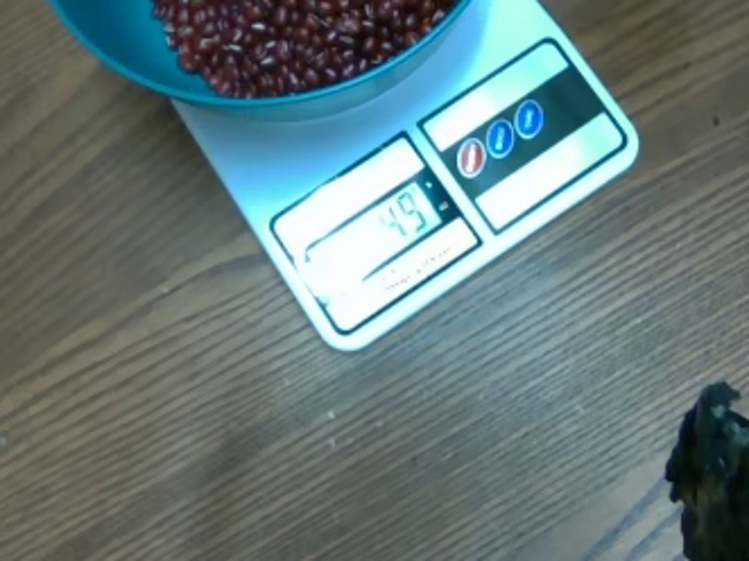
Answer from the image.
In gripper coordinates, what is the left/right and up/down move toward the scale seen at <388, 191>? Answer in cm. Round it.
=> right: 2 / down: 6
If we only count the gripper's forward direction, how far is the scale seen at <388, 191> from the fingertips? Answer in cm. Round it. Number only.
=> 20
